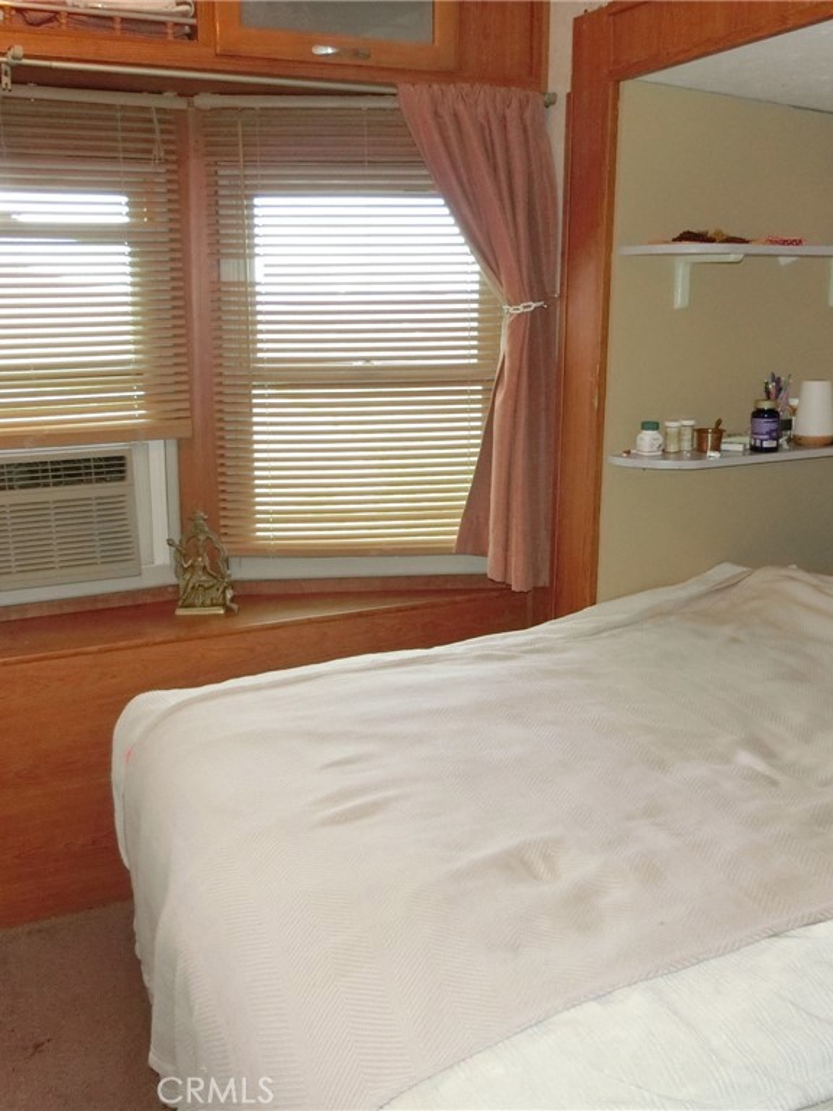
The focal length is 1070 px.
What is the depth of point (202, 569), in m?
2.496
